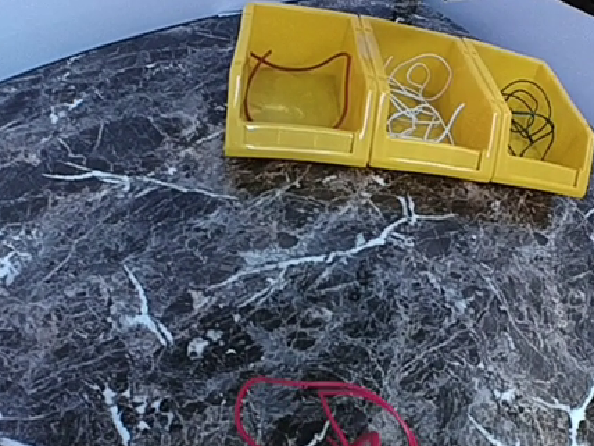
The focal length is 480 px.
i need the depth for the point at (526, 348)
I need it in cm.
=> Estimated at 33.8 cm.
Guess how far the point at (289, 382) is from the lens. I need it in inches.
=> The point at (289, 382) sits about 11.6 in away.
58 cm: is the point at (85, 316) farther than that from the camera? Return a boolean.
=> false
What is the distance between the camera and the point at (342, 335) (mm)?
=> Estimated at 323 mm.
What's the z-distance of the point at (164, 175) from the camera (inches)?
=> That's 15.3 in.
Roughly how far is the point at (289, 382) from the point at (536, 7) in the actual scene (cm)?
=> My estimate is 68.6 cm.
